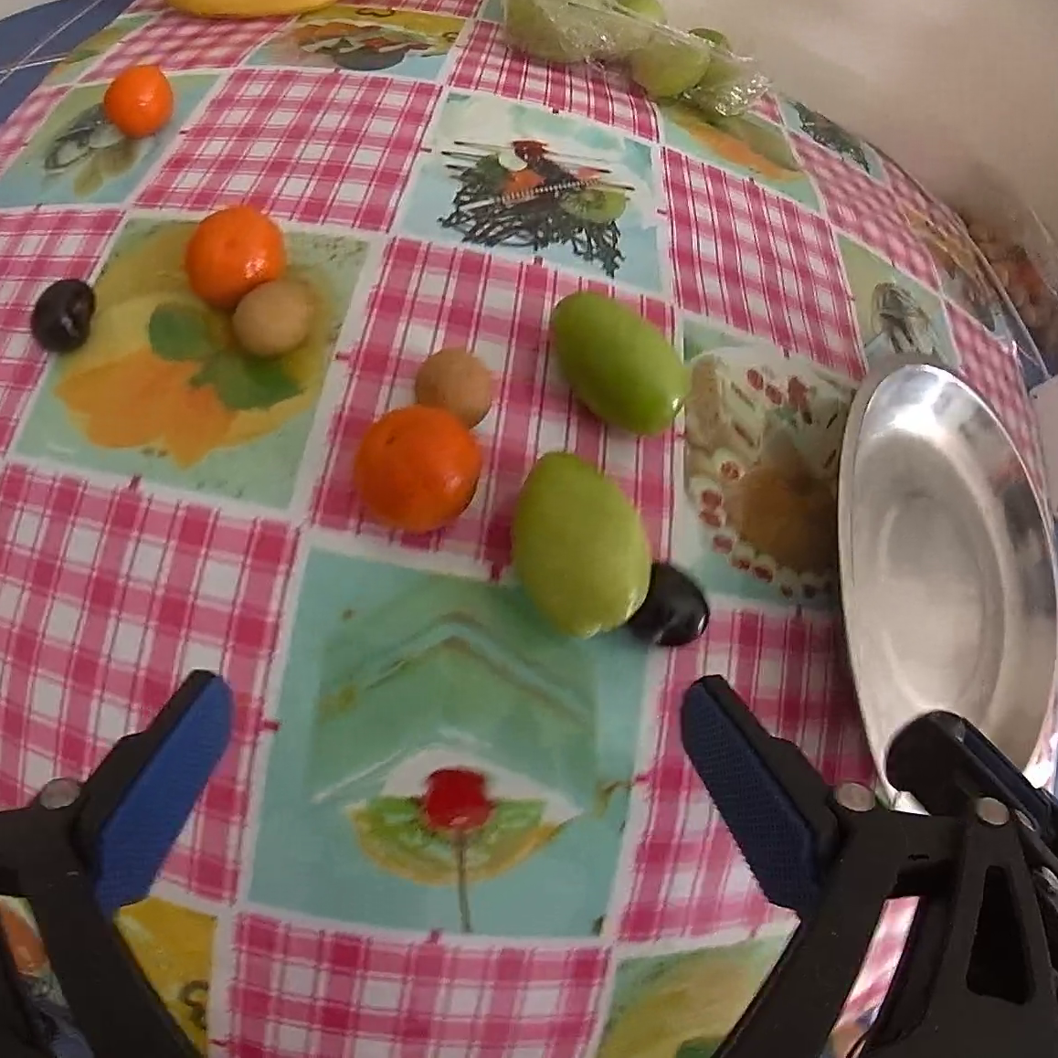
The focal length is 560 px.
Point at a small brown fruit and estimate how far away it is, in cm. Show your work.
Location: (454, 383)
Endpoints: (421, 366), (492, 401)
Span in the image = √((492 - 421)² + (401 - 366)²) = 79 px
Actual span ≈ 2.5 cm
Depth = focal length · actual span / span in the image = 560 · 2.5 / 79 = 17.7 cm
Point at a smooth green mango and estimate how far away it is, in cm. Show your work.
Location: (581, 553)
Endpoints: (527, 478), (630, 616)
Span in the image = √((630 - 527)² + (616 - 478)²) = 172 px
Actual span ≈ 4.9 cm
Depth = focal length · actual span / span in the image = 560 · 4.9 / 172 = 16.0 cm
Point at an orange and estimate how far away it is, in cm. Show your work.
Location: (419, 461)
Endpoints: (400, 528), (434, 408)
Span in the image = √((434 - 400)² + (528 - 408)²) = 125 px
Actual span ≈ 3.5 cm
Depth = focal length · actual span / span in the image = 560 · 3.5 / 125 = 15.7 cm
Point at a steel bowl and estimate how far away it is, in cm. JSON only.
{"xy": [932, 453], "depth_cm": 22.1}
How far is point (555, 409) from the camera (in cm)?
19.5
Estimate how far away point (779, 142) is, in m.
0.286
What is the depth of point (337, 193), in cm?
21.1
